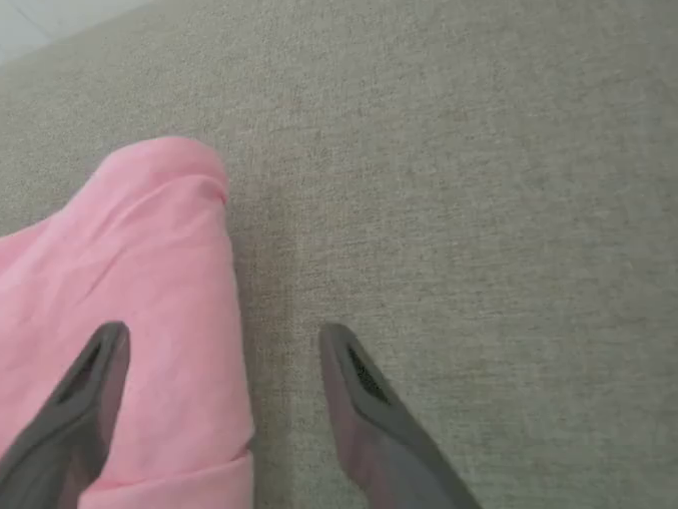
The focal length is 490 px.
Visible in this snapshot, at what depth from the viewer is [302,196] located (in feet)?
0.600

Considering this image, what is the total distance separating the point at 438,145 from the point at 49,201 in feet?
0.584

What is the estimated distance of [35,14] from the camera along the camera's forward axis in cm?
47.1

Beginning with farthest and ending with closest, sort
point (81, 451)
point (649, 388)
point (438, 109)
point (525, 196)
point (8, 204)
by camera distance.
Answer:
point (8, 204) > point (438, 109) > point (525, 196) > point (649, 388) > point (81, 451)

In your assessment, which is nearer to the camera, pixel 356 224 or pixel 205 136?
pixel 356 224

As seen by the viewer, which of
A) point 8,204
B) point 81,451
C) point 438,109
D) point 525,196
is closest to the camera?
point 81,451

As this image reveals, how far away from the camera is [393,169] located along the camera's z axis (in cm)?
18.1

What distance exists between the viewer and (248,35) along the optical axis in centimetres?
25.8

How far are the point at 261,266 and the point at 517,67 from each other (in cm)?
11.6

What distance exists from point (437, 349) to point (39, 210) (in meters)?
0.193

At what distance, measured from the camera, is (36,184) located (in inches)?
9.13

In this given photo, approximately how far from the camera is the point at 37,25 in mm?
482

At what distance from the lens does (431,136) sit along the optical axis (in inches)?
7.30

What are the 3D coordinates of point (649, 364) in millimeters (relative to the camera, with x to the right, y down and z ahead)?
(74, 27, 136)

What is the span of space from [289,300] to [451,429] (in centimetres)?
6.0

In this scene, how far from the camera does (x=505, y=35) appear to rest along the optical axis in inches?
8.19

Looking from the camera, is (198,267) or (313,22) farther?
(313,22)

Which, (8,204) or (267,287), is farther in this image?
(8,204)

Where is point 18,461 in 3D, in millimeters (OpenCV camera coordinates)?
(-46, 30, 62)

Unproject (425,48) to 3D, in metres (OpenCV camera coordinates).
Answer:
(0.033, -0.083, 0.213)

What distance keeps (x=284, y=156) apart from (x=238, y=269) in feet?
0.169

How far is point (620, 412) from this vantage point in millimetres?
132
